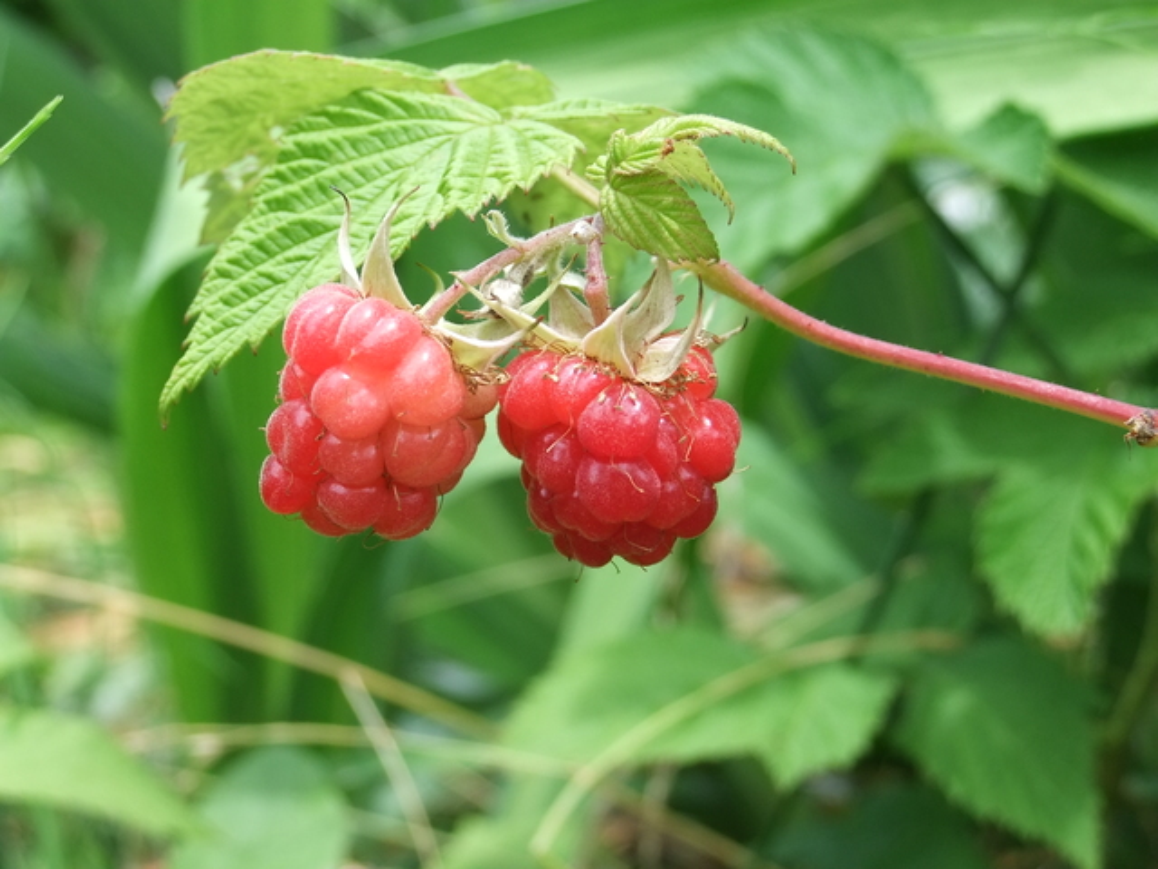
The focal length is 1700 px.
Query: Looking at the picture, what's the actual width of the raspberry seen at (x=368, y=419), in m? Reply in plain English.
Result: About 0.016 m across.
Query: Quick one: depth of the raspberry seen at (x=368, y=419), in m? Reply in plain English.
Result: 0.115 m, roughly.
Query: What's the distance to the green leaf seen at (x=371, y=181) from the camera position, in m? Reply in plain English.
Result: 0.128 m from the camera.
